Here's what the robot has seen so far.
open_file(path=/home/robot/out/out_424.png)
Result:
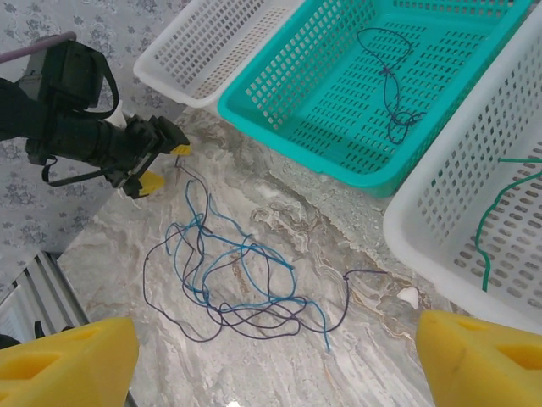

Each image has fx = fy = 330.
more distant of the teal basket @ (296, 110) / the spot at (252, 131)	the teal basket @ (296, 110)
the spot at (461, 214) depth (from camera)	32.0 centimeters
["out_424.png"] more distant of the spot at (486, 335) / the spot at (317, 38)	the spot at (317, 38)
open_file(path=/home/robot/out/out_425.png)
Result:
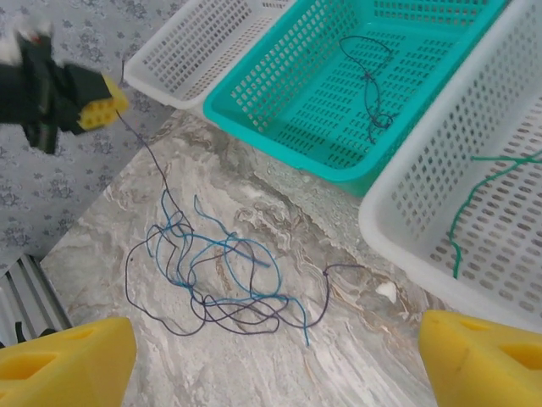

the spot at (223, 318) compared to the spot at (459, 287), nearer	the spot at (459, 287)
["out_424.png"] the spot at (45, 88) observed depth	34.3 centimeters
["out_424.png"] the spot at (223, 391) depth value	36.0 centimeters
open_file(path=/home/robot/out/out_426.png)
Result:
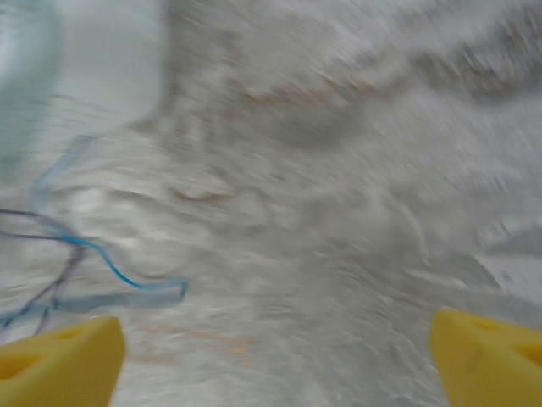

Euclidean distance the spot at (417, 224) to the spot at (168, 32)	19.3 centimeters
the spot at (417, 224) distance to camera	15.6 centimeters
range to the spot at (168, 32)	21.5 centimeters
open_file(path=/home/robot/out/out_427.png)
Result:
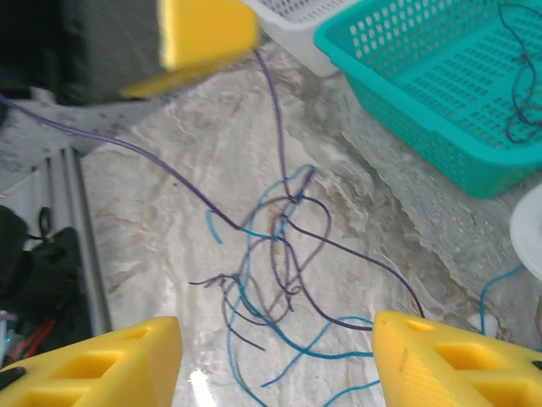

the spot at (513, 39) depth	39.9 centimeters
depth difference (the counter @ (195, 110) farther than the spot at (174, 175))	7.3 centimeters
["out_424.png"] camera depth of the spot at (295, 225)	41.8 centimeters
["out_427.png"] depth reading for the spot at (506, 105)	35.2 centimeters
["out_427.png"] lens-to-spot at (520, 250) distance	17.5 centimeters
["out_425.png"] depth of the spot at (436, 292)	22.1 centimeters
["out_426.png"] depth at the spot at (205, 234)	18.1 centimeters
